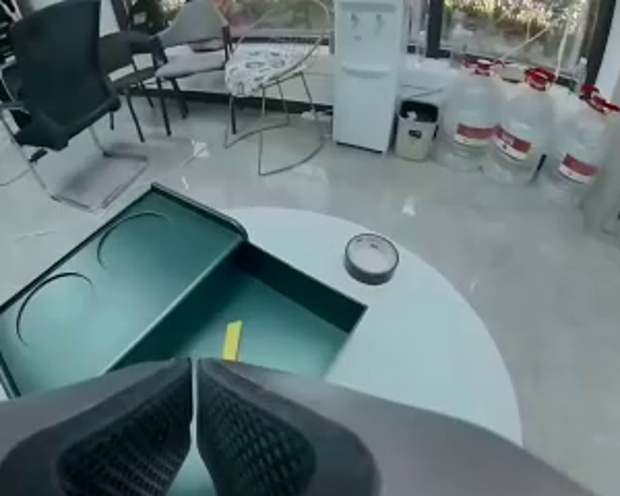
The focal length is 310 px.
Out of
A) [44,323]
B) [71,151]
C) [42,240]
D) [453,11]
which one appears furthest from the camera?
[71,151]

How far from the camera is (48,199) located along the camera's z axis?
1.489 m

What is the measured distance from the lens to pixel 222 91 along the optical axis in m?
2.275

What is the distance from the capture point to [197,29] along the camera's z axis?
1.773 metres

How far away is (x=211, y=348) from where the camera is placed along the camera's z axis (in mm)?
293

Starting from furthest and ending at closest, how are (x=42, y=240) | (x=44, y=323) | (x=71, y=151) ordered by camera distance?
1. (x=71, y=151)
2. (x=42, y=240)
3. (x=44, y=323)

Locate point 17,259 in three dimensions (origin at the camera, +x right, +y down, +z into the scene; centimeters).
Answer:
(-149.9, 11.1, 116.6)

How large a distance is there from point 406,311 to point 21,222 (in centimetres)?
207.0

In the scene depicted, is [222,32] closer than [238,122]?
Yes

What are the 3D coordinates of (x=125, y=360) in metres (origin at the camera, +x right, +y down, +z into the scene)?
(-0.140, 0.096, 0.216)

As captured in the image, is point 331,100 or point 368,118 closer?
point 368,118

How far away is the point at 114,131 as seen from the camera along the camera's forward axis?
2.065m

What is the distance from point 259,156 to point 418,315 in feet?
5.410

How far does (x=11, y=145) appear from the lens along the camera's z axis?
1.961m

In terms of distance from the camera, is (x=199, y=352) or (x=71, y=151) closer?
(x=199, y=352)

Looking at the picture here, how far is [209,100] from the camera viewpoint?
2378 mm

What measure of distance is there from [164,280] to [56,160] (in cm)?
243.1

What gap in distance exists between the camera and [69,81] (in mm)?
1063

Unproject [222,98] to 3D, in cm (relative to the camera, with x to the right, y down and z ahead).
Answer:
(-66.5, -124.3, 233.8)

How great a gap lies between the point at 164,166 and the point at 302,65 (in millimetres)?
1031

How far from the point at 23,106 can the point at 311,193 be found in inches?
58.44

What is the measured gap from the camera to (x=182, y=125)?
2.097 metres

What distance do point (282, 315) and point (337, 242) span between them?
0.127 m
